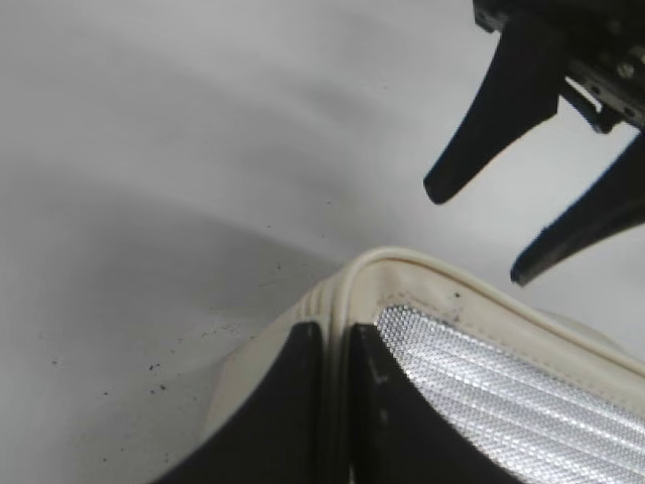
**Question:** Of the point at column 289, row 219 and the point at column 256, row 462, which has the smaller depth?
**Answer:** point at column 256, row 462

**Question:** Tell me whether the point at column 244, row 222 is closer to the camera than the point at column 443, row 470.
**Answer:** no

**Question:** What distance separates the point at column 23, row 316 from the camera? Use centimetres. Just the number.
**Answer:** 18.0

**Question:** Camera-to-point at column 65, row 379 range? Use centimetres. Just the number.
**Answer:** 17.9

